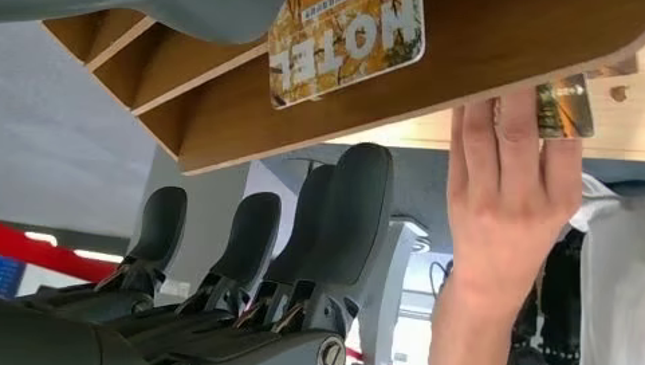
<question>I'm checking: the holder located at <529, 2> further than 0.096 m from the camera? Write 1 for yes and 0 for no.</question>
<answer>1</answer>
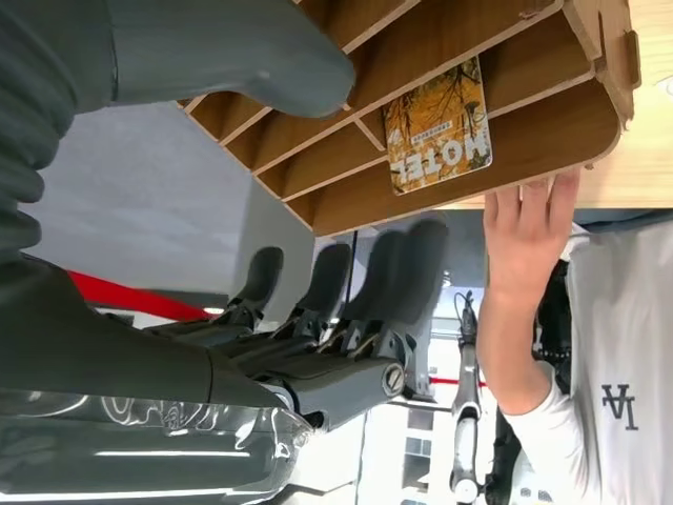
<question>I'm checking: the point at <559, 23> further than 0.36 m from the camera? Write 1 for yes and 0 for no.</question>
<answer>0</answer>
